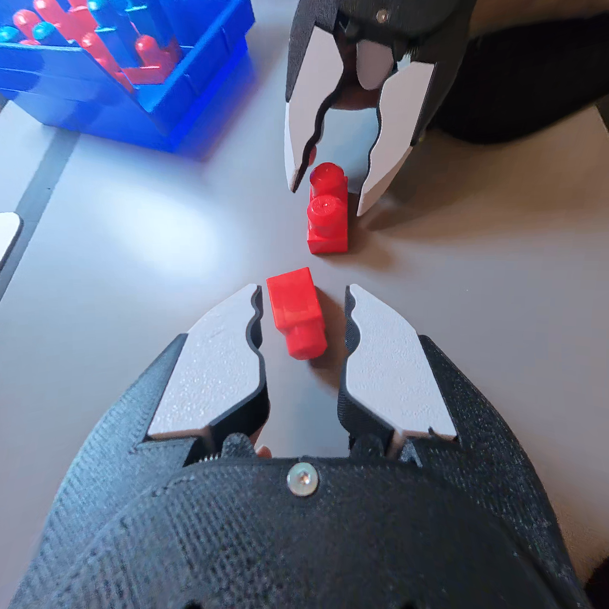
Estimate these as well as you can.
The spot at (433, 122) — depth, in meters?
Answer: 0.24 m
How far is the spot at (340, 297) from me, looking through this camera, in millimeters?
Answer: 200 mm
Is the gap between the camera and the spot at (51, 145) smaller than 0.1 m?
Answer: no
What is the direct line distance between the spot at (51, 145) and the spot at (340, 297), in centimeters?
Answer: 45 cm
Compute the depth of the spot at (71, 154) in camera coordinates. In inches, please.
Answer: 13 in
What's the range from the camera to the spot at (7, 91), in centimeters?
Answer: 32 cm
